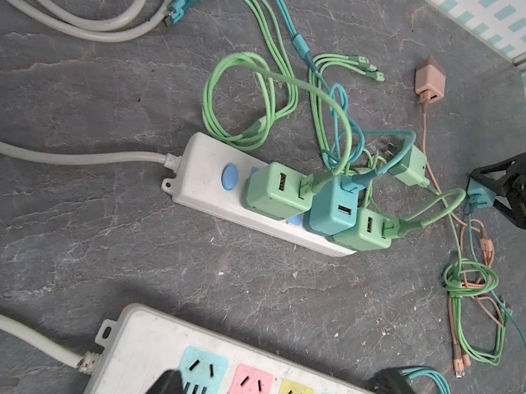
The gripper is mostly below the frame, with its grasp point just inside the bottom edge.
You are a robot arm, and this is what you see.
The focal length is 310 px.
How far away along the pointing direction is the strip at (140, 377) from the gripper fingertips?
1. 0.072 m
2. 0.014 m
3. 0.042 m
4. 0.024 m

1

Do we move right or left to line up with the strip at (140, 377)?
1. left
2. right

1

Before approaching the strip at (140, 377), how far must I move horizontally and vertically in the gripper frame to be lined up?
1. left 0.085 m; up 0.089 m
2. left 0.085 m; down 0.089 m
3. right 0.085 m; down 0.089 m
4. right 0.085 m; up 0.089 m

2

